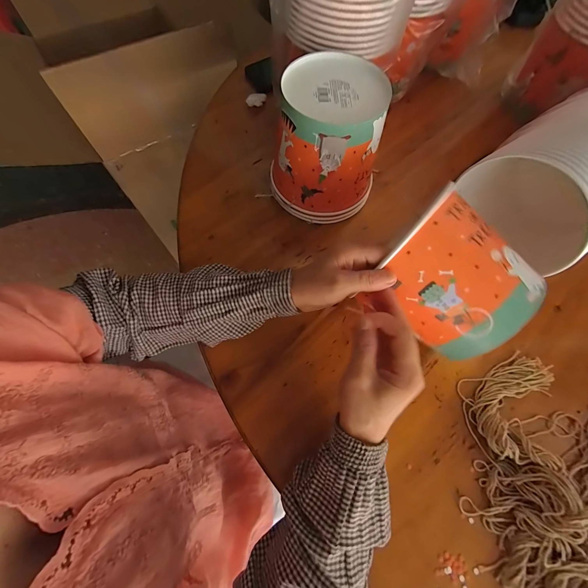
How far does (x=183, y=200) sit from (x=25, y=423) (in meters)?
0.341

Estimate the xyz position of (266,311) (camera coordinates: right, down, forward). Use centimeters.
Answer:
(-3.0, 1.9, 29.3)

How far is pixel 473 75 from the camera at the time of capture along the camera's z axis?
0.569 meters

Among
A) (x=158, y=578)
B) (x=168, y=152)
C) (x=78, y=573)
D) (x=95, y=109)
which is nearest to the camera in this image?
(x=78, y=573)

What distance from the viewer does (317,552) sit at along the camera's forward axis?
0.222 meters

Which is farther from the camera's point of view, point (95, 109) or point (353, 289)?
point (95, 109)

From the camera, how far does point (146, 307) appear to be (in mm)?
310

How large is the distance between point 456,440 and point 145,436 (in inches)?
14.52

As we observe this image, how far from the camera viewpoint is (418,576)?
27.5 cm

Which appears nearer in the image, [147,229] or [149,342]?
[149,342]

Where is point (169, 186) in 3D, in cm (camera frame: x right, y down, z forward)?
(-36.3, -31.3, 79.0)

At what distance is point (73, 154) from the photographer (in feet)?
1.933

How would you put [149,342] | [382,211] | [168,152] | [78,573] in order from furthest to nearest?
[168,152] > [382,211] > [149,342] > [78,573]

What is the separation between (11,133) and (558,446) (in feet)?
3.363

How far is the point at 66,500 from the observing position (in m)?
0.211

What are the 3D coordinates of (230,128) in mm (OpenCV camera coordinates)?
(-117, -305, 497)

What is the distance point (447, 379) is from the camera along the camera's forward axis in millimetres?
351

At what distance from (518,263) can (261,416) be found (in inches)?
12.54

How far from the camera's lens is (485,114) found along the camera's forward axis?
0.565 metres

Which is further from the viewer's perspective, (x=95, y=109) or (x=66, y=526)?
(x=95, y=109)

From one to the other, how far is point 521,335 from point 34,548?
547mm

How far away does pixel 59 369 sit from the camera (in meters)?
0.231

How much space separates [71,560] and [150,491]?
90 millimetres
